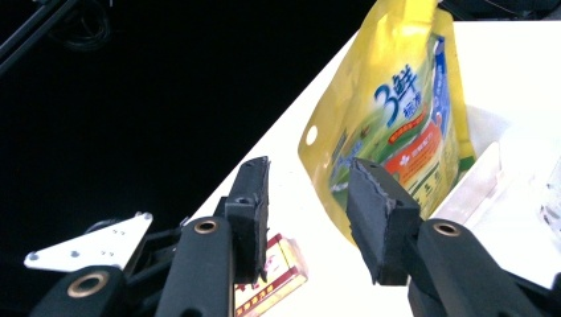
Query: Tell me the distance from the camera to the yellow pouch at [389, 124]. Report lengths in mm.
Result: 163 mm
Query: What's the z-distance of the spot at pixel [48, 211] from the camera (mm)?
Result: 879 mm
Query: Is the spot at pixel [417, 41] nearer the camera than the spot at pixel [515, 271], or is it the reverse?
Result: the spot at pixel [417, 41]
Query: checking depth order, the spot at pixel [304, 275] or the spot at pixel [409, 260] nearer the camera?
Result: the spot at pixel [409, 260]
Query: So how far away from us is the spot at pixel [396, 16] in this picture (mm)?
Result: 145 mm
Query: Judging from the image, how far is the spot at pixel [417, 41] from the yellow pouch at [389, 124] (mm)?
Result: 45 mm
Query: what is distance of the spot at pixel [205, 105] to the camera
Report lengths in mm.
Result: 1002 mm
